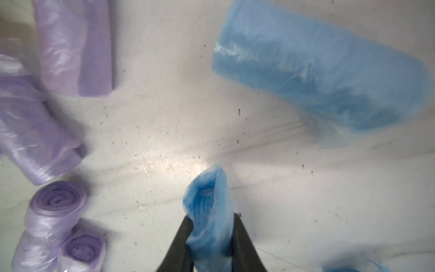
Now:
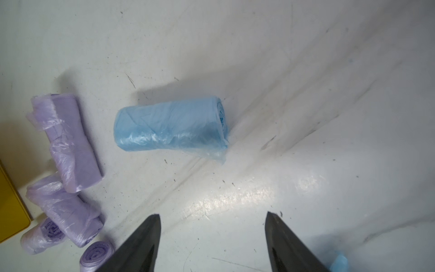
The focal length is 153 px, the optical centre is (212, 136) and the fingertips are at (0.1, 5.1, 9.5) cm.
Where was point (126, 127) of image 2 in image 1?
[255, 30]
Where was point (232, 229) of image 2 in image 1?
[278, 217]
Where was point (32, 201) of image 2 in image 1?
out of view
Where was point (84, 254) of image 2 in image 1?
[40, 195]
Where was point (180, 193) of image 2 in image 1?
[235, 159]
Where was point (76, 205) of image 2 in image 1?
[42, 116]
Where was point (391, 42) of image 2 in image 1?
out of view
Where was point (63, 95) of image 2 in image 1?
out of view
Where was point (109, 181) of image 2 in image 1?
[120, 101]
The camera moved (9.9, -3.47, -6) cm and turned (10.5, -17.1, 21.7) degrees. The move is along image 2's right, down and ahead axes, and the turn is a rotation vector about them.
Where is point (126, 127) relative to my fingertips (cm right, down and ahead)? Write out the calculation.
Match in image 1: (255, 30)
Lens distortion: small
Corrected for the turn = (255, 30) rotated by (-10.5, 17.1, -21.7) degrees = (262, 43)
Shift in x = 262 - 126 = 136 px
Pixels from centre = 262 - 212 = 50 px
Depth = (focal length * move right - pixels from centre * move ahead) / shift = (153 * 9.9 - 50 * (-6)) / 136 = (1514.7 - (-300)) / 136 = 1814.7 / 136 = 13.3 cm
Right of the camera = (x - centre x) * depth / focal length = (126 - 212) * 13.3 / 153 = -7.5 cm
Down from the camera = (y - centre y) * depth / focal length = (127 - 136) * 13.3 / 153 = -0.8 cm
Offset = (right, down, depth) - fingertips = (-7.5, -0.8, 13.3) - (0.1, 5.1, 9.5) = (-7.6, -5.9, 3.8) cm
Between the fingers? no
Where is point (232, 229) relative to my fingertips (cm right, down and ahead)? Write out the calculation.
Match in image 1: (278, 217)
Lens distortion: small
Corrected for the turn = (278, 217) rotated by (-10.5, 17.1, -21.7) degrees = (402, 230)
Shift in x = 402 - 232 = 170 px
Pixels from centre = 402 - 212 = 190 px
Depth = (focal length * move right - pixels from centre * move ahead) / shift = (153 * 9.9 - 190 * (-6)) / 170 = (1514.7 - (-1140)) / 170 = 2654.7 / 170 = 15.6 cm
Right of the camera: about 2.0 cm
Down from the camera: about 8.9 cm
Offset = (right, down, depth) - fingertips = (2.0, 8.9, 15.6) - (0.1, 5.1, 9.5) = (1.9, 3.8, 6.1) cm
Between the fingers? no
